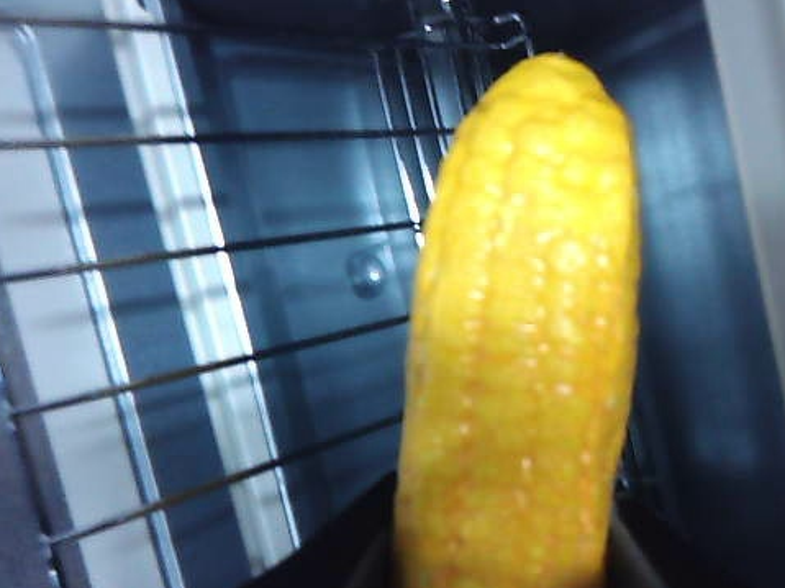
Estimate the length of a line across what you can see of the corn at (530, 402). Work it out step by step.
Physical span ≈ 3.0 cm
Endpoints: (407, 393), (628, 410)
Span in pixels = √((628 − 407)² + (410 − 393)²) = 222 px
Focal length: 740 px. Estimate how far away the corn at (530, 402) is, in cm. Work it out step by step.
Depth = focal length × physical span / span in pixels = 740 × 3.0 / 222 = 10.0 cm
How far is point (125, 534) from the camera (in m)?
0.207
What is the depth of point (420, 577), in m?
0.097
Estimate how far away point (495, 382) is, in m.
0.095
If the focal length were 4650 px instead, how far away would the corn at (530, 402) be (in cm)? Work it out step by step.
Depth = focal length × physical span / span in pixels = 4650 × 3.0 / 222 = 62.8 cm
